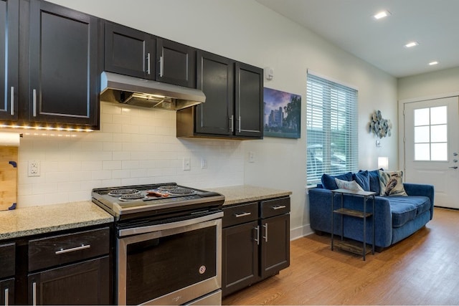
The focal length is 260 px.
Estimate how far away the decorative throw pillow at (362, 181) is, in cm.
439.5
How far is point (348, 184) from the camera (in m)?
3.652
